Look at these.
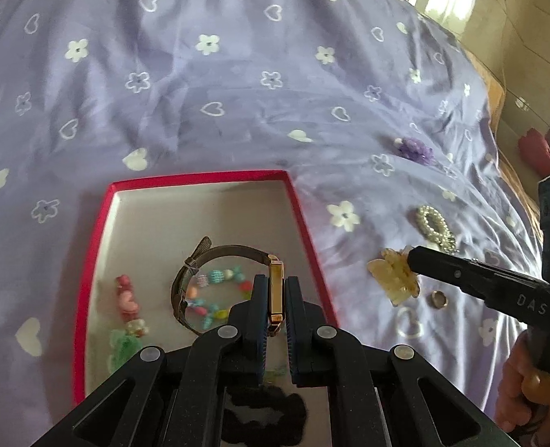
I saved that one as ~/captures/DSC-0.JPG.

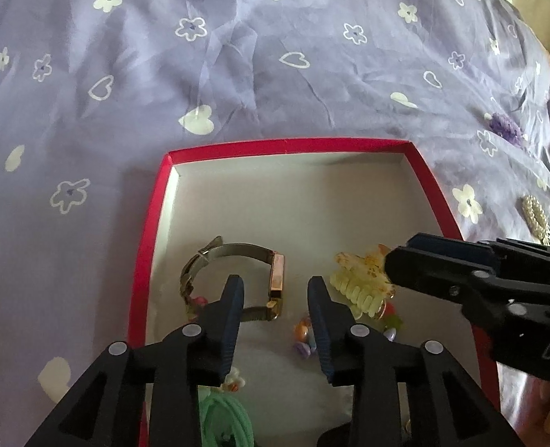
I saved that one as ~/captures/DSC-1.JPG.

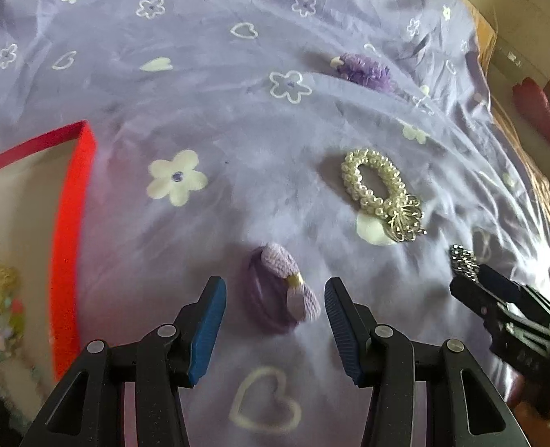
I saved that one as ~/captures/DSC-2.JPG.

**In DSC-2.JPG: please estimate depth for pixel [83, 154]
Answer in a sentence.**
The range from the camera to pixel [83, 154] is 5.3 inches.

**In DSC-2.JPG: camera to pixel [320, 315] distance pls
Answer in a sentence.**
The estimated depth of pixel [320, 315] from the camera is 5.4 inches.

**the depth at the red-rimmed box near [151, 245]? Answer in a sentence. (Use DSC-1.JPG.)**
The red-rimmed box near [151, 245] appears at a camera distance of 5.9 inches.

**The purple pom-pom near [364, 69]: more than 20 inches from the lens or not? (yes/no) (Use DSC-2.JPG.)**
No.

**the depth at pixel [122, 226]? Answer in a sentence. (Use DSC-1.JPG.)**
Pixel [122, 226] appears at a camera distance of 6.4 inches.

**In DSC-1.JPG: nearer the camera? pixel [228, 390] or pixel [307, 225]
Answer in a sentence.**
Comparing how far pixel [228, 390] and pixel [307, 225] are from the camera, the nearer is pixel [228, 390].

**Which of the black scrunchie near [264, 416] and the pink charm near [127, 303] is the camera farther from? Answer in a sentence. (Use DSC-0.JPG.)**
As for the black scrunchie near [264, 416] and the pink charm near [127, 303], the farther away is the pink charm.

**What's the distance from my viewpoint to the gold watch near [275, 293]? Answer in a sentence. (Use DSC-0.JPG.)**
Looking through the camera, the gold watch near [275, 293] is about 4.3 inches away.

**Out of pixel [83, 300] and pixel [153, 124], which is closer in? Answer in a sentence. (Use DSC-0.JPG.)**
The nearer to the camera, of pixel [83, 300] and pixel [153, 124], is pixel [83, 300].

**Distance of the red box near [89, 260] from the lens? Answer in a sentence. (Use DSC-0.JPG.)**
The picture puts the red box near [89, 260] at a depth of 7.3 inches.

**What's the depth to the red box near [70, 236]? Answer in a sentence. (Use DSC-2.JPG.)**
The z-distance from the camera to the red box near [70, 236] is 4.4 inches.

